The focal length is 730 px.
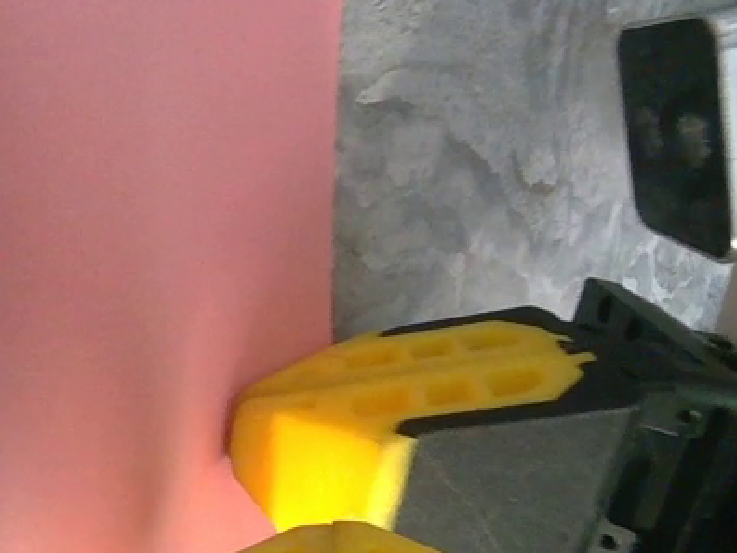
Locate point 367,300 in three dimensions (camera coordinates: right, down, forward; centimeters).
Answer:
(0.0, 0.6, 17.1)

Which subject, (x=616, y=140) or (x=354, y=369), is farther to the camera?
(x=616, y=140)

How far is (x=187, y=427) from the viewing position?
0.412ft

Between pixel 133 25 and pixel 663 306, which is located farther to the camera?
pixel 663 306

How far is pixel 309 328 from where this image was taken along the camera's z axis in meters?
0.15

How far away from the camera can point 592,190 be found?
28.6 centimetres

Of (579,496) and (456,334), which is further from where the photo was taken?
(456,334)

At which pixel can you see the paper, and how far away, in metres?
(103,270), 0.103 metres

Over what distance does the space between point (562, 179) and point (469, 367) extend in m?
0.14

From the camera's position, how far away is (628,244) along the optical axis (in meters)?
0.35

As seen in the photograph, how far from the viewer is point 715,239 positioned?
0.427 feet

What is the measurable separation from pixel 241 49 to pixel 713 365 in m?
0.10

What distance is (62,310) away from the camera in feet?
0.32

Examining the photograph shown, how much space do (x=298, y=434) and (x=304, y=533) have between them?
1.60 inches

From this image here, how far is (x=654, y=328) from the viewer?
0.15 metres

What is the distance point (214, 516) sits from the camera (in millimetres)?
141

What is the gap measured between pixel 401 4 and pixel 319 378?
79mm

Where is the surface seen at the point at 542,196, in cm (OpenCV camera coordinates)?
(5.7, -2.6, 24.4)
